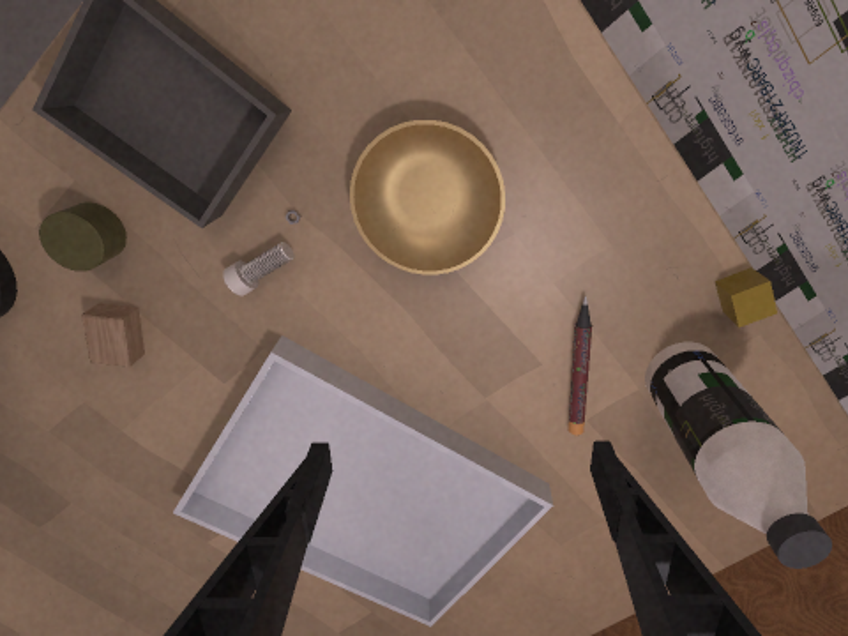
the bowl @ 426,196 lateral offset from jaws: left 0.026 meters
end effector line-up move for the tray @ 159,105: left 0.211 meters; up 0.079 meters
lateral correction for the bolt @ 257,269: left
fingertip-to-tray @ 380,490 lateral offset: left 0.081 meters
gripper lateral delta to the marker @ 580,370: right 0.101 meters
